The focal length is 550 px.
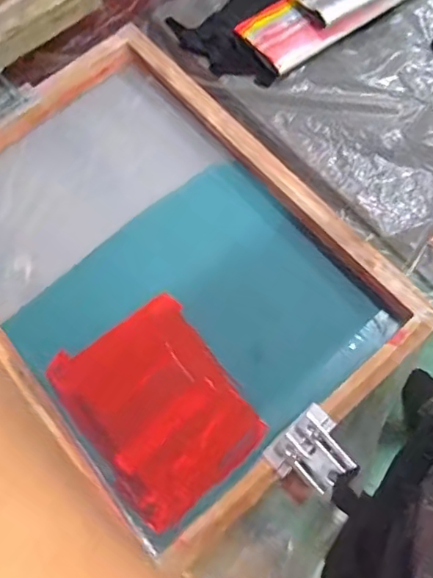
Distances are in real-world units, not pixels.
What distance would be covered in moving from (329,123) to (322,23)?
0.17 m

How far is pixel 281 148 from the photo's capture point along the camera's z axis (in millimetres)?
799

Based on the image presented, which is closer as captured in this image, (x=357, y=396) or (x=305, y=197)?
(x=357, y=396)

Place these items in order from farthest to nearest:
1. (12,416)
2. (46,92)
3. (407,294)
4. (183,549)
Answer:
(46,92), (407,294), (183,549), (12,416)

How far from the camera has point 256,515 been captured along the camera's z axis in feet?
2.13

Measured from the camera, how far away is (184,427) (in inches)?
27.01

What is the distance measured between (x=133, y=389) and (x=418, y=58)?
0.65 m

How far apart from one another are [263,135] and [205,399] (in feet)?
1.29

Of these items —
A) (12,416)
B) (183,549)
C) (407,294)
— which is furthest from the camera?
(407,294)

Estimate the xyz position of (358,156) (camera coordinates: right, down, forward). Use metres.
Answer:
(0.209, -0.195, 0.774)

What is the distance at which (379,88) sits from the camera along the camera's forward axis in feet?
2.66

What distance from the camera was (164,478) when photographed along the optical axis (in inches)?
26.50

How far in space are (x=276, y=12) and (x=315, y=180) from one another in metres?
0.33

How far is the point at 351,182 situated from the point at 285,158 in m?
0.10

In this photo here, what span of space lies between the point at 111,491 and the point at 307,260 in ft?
1.22

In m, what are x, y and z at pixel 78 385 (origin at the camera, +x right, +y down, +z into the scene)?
(-0.170, 0.119, 0.719)

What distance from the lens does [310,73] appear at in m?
0.83

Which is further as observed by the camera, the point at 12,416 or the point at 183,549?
the point at 183,549

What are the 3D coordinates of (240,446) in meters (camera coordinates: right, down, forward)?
(0.032, 0.186, 0.672)

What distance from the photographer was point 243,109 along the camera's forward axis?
0.83 m

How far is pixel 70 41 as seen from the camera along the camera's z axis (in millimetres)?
948

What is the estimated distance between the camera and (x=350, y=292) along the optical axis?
2.310ft

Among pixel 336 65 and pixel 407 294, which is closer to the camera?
pixel 407 294
